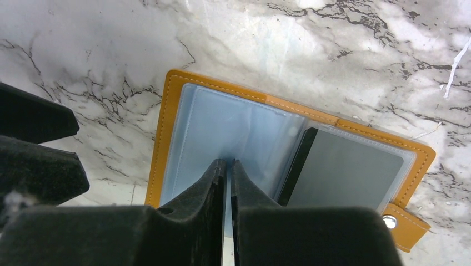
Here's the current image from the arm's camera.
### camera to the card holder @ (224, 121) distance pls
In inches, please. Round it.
About 6 inches

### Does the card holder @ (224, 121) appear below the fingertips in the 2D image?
No

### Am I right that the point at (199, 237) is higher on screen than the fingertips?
No

